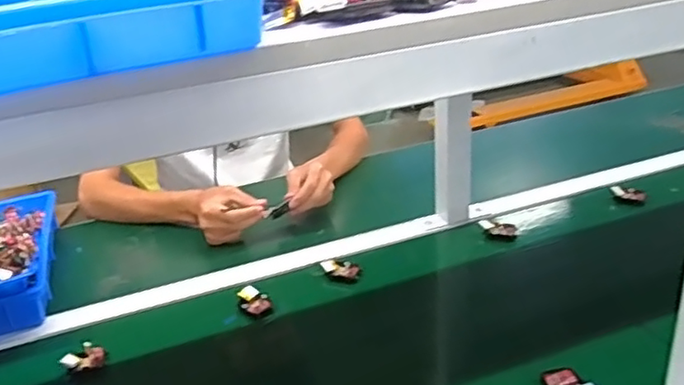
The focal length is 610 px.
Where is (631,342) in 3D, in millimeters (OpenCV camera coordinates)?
(312, 162, 702)

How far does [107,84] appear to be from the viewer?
0.33m

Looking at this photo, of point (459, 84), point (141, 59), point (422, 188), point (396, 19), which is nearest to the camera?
point (141, 59)

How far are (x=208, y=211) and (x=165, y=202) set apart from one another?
0.403ft

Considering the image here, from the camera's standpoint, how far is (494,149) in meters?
2.35

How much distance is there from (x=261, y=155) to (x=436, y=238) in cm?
42.3

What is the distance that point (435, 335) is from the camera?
1.08 m

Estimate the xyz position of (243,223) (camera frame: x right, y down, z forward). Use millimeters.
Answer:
(-153, 46, 927)

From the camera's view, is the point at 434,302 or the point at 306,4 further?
the point at 434,302

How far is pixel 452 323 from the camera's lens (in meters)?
1.07

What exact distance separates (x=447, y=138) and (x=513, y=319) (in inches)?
13.41

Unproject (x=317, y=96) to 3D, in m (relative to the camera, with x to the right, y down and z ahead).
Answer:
(-0.017, -0.062, 0.389)

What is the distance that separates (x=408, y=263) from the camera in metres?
1.00

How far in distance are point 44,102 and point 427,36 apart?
24.3 cm

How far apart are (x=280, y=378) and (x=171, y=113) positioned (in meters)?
0.96

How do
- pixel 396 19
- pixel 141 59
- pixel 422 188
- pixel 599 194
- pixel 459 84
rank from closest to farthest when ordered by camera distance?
1. pixel 141 59
2. pixel 396 19
3. pixel 459 84
4. pixel 599 194
5. pixel 422 188

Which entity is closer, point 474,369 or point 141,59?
point 141,59

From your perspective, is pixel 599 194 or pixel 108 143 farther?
pixel 599 194

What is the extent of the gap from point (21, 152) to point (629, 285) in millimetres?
963

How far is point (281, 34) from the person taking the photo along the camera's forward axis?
0.39 metres

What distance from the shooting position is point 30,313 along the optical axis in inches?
30.25

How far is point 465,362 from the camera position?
3.511 ft

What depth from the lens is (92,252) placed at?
95.0 cm
